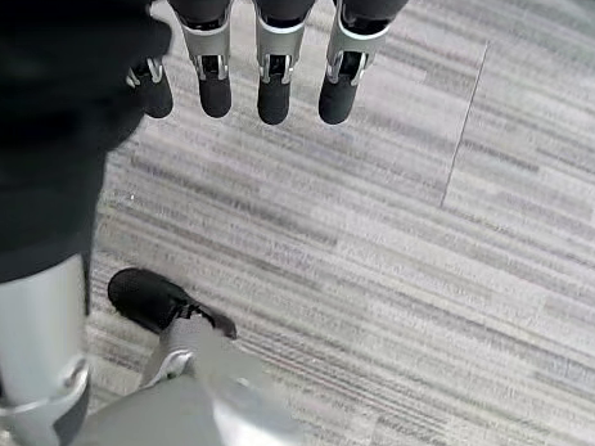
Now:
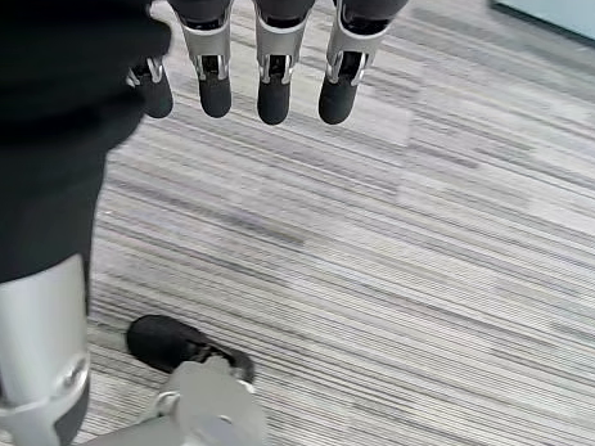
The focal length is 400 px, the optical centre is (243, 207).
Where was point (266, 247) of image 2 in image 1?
[297, 245]
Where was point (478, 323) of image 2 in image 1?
[522, 343]
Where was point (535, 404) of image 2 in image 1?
[575, 433]
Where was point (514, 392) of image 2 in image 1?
[554, 420]
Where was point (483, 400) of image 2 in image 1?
[520, 426]
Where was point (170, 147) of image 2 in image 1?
[199, 130]
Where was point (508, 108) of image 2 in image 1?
[578, 104]
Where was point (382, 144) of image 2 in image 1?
[432, 138]
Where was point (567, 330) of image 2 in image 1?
out of view
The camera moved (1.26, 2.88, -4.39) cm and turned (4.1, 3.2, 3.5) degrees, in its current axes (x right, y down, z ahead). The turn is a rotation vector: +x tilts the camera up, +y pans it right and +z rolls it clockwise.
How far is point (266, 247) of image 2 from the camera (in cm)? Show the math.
Match in image 1: (297, 245)
Lens distortion: small
Corrected for the turn = (297, 245) rotated by (-4.1, -3.2, -3.5) degrees = (278, 271)
Parallax in y = 271 - 247 = 24 px
Pixels from centre = 271 - 207 = 64 px
Depth = (focal length * move down - pixels from centre * move ahead) / parallax = (400 * 2.88 - 64 * (-4.39)) / 24 = (1152 - (-280.96)) / 24 = 1432.96 / 24 = 59.7 cm
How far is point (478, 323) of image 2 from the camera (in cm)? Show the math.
Match in image 1: (522, 343)
Lens distortion: small
Corrected for the turn = (522, 343) rotated by (-4.1, -3.2, -3.5) degrees = (505, 353)
Parallax in y = 353 - 323 = 30 px
Pixels from centre = 353 - 207 = 146 px
Depth = (focal length * move down - pixels from centre * move ahead) / parallax = (400 * 2.88 - 146 * (-4.39)) / 30 = (1152 - (-640.94)) / 30 = 1792.94 / 30 = 59.8 cm
